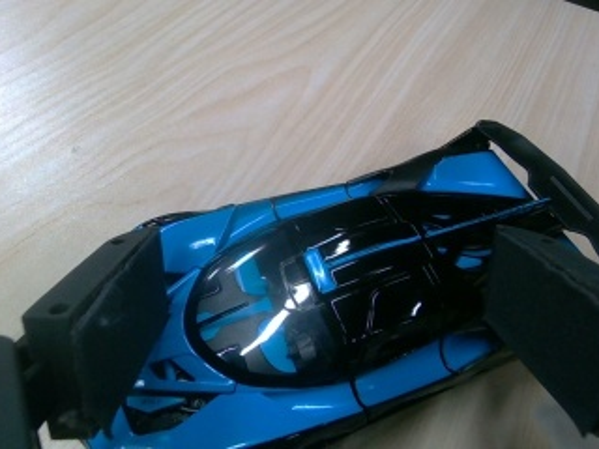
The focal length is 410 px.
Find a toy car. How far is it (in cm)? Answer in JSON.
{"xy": [326, 279], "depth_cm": 9.4}
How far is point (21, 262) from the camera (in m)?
0.126
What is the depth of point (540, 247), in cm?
7.5
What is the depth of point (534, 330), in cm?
7.3
